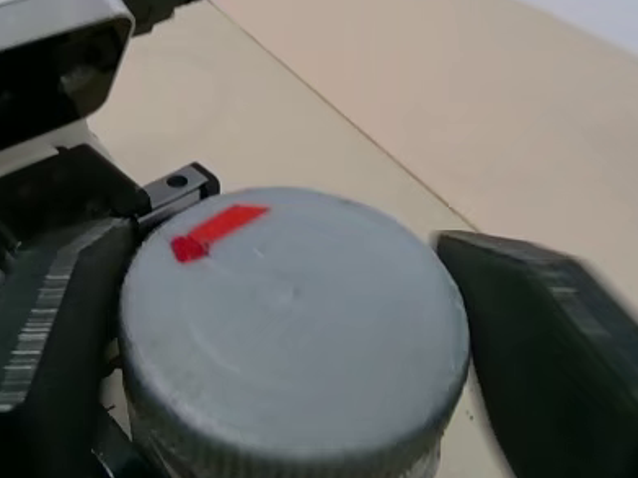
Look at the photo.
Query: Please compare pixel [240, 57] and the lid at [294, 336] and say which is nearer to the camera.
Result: The lid at [294, 336] is closer.
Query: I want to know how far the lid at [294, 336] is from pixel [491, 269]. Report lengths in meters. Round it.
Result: It's about 0.03m.
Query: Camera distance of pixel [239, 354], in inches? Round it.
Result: Depth: 3in.
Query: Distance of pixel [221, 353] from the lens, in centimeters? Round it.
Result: The camera is 8cm from pixel [221, 353].
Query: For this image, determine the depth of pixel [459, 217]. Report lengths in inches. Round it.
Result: Around 16in.
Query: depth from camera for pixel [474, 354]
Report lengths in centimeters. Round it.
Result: I'd say 10cm.
